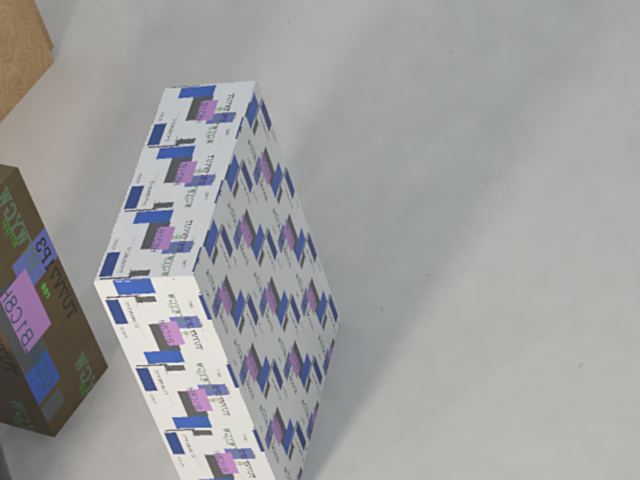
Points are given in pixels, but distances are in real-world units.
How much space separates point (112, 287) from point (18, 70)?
0.562m

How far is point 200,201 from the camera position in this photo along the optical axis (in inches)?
50.05

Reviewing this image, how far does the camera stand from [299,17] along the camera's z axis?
5.772 ft

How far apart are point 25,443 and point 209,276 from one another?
288 mm

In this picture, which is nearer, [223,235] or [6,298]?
[223,235]

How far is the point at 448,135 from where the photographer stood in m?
1.600

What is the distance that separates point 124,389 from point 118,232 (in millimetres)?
242

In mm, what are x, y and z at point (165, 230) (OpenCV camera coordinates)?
(-90, -6, 1260)

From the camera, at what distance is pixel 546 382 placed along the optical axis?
139.1cm

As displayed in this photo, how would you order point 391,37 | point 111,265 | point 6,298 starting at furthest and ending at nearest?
point 391,37, point 6,298, point 111,265

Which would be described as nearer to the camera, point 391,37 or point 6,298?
point 6,298

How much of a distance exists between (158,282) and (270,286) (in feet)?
0.429

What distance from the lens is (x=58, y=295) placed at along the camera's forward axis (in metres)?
1.444

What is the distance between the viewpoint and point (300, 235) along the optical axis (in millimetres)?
1410

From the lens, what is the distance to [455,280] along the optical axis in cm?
148.3

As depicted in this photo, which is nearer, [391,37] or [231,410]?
[231,410]

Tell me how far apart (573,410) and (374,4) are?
1.625 feet

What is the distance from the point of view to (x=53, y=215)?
164.9 centimetres

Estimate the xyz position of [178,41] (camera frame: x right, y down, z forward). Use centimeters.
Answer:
(-11.6, -16.3, 177.8)

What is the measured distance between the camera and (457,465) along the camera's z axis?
135.8 centimetres

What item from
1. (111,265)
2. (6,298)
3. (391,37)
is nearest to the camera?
(111,265)

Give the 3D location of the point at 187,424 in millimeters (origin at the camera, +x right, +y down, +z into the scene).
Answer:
(-80, 112, 1315)

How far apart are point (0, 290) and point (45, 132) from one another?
0.359 meters
